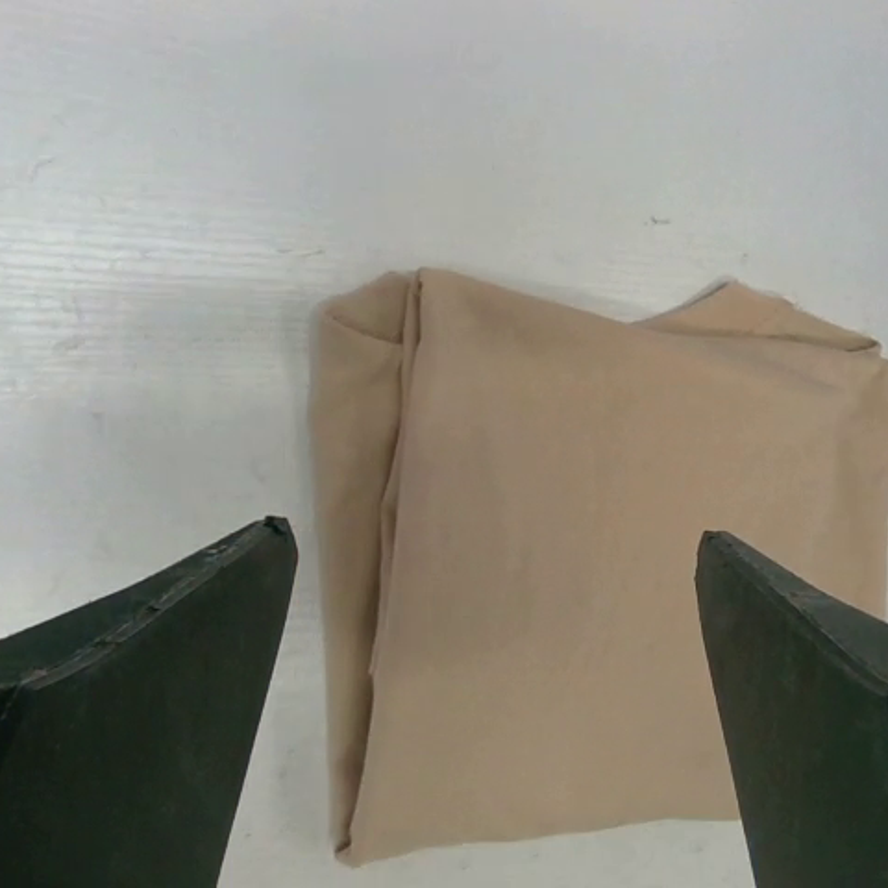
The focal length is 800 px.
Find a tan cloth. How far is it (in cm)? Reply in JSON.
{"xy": [546, 435], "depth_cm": 32.4}
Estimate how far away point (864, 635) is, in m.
0.093
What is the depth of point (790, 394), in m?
0.358
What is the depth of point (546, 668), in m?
0.316
